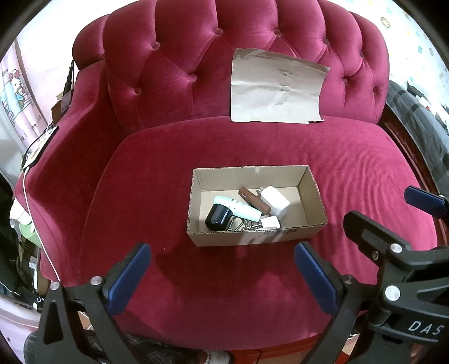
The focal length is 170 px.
Which one is less deep in the scene, the spot at (86, 160) or the black case at (218, 218)?
Answer: the black case at (218, 218)
Could you check which is nearer to the camera, the sofa seat at (225, 280) or the spot at (91, 153)?
Answer: the sofa seat at (225, 280)
how far is the sofa seat at (225, 280) from the cardboard box at (314, 196) in real life
Answer: 20.4 cm
Estimate the distance that separates the spot at (91, 153) and the black case at (218, 218).
Answer: 39.8 cm
How far does the camera sit from the spot at (301, 301)?
Answer: 22.4 cm
What's the depth of the cardboard box at (314, 196) in this frame?
Answer: 26.3 cm
